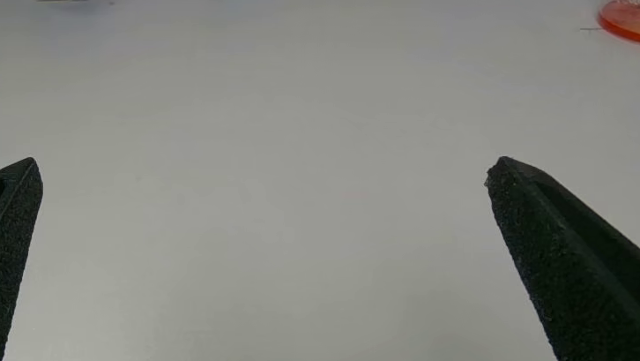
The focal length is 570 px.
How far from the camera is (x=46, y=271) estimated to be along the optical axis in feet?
0.834

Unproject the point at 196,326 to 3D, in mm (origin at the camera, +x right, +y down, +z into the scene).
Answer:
(-54, 63, 240)

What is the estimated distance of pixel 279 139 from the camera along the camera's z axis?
34.7cm

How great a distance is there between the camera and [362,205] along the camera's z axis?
30.7 cm

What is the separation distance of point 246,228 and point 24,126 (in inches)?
6.68

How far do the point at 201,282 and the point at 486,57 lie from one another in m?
0.285

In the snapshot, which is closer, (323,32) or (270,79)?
(270,79)

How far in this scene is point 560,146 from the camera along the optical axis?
36.0 centimetres

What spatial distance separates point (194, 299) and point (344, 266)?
2.85 inches

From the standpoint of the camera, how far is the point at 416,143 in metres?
0.352

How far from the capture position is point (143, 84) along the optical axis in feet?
1.265

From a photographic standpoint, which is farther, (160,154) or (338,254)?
(160,154)

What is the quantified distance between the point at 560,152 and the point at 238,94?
198 mm

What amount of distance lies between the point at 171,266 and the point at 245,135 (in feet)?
0.365

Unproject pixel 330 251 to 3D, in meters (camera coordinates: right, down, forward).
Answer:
(0.004, 0.035, 0.280)

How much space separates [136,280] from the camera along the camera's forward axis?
0.840 feet

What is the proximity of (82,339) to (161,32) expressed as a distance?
11.38 inches

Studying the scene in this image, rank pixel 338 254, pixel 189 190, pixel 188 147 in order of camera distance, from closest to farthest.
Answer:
pixel 338 254
pixel 189 190
pixel 188 147

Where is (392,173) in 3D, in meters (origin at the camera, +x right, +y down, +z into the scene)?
(0.039, -0.004, 0.330)

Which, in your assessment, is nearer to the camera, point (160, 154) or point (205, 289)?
point (205, 289)

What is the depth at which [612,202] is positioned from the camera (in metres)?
0.325

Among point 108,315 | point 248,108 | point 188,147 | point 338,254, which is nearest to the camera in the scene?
point 108,315

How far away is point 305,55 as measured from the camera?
429 mm
